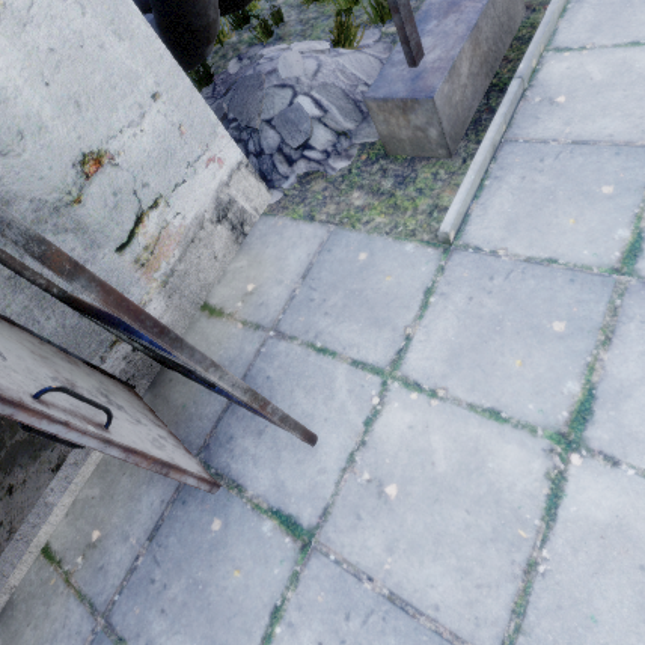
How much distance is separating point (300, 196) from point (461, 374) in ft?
7.11

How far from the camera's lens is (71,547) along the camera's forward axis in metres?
3.37

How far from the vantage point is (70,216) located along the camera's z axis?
2.94 m

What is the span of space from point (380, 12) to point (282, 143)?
1969mm

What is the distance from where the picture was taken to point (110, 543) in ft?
10.7

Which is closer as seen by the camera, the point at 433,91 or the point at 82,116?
the point at 82,116

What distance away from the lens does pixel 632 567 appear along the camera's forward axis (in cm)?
214

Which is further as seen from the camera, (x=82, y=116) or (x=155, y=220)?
(x=155, y=220)

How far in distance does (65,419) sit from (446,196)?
278 centimetres

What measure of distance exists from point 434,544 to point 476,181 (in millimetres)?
2288

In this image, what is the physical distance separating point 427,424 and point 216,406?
148 centimetres

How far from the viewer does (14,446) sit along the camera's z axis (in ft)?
13.0

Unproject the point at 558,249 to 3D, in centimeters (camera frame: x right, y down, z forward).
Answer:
(142, -46, 292)

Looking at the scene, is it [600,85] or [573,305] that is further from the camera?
[600,85]

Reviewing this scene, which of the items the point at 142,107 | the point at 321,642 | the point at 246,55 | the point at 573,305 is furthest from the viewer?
the point at 246,55

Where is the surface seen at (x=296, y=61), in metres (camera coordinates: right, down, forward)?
(-0.25, -2.49, 4.34)

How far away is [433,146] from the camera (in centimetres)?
358

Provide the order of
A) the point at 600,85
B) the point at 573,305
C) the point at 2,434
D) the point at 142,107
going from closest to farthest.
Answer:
the point at 573,305 < the point at 142,107 < the point at 600,85 < the point at 2,434

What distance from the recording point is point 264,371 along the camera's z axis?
3403 millimetres

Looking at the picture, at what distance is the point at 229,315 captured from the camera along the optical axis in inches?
150

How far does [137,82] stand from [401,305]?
2284 millimetres

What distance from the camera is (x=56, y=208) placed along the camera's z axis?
286 centimetres

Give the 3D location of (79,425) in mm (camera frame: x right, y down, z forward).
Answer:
(-1068, 441, 2142)
